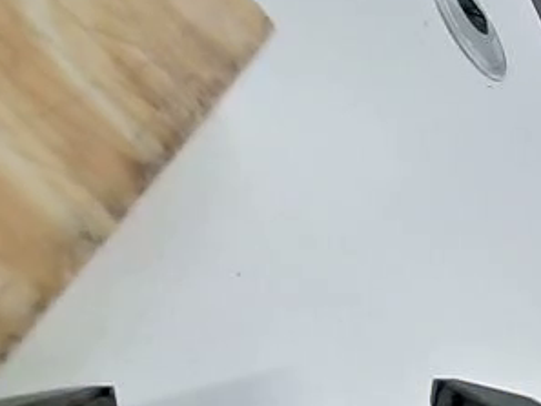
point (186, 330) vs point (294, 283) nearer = point (186, 330)
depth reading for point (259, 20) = 5 inches
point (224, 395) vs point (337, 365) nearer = point (224, 395)
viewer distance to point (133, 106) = 4 inches
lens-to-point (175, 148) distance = 4 inches
